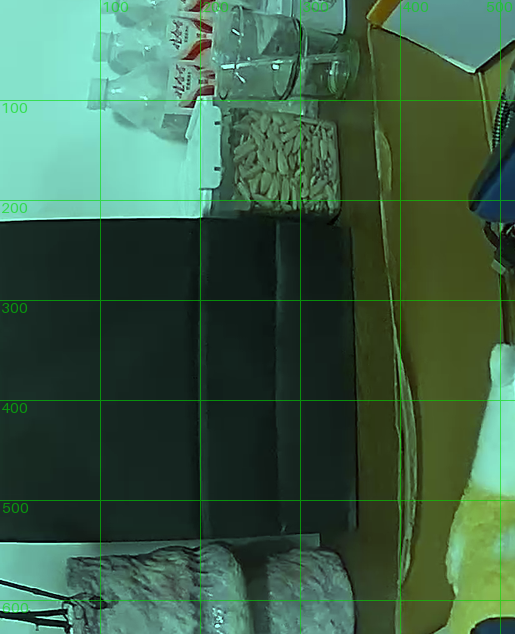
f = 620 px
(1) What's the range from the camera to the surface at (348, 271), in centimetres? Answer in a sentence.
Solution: From the look of it, the surface at (348, 271) is 51.7 centimeters from the camera.
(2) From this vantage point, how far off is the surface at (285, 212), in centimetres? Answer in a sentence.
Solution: The camera is separated from the surface at (285, 212) by 53.4 centimeters.
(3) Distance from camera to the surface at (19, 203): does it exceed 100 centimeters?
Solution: No.
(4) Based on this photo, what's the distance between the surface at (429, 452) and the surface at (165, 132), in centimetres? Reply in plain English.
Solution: Straight-line distance, the surface at (429, 452) to the surface at (165, 132): 45.6 centimeters.
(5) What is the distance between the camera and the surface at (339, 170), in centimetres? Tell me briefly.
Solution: The surface at (339, 170) is at a depth of 54.7 centimeters.
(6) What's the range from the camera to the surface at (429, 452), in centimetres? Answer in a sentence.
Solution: The photo places the surface at (429, 452) at a depth of 27.7 centimeters.
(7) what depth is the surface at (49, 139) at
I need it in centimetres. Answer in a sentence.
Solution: Relative to the camera, the surface at (49, 139) sits at a depth of 59.7 centimeters.
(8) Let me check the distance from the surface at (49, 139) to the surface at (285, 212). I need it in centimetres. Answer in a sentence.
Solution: In the real scene, the surface at (49, 139) and the surface at (285, 212) are separated by 26.2 centimeters, point to point.
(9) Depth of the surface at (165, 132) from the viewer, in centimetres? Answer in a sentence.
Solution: From the viewpoint of this photo, the surface at (165, 132) is 61.4 centimeters away.
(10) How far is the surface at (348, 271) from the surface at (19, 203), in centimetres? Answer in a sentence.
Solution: The segment joining the surface at (348, 271) and the surface at (19, 203) has a length of 32.7 centimeters.
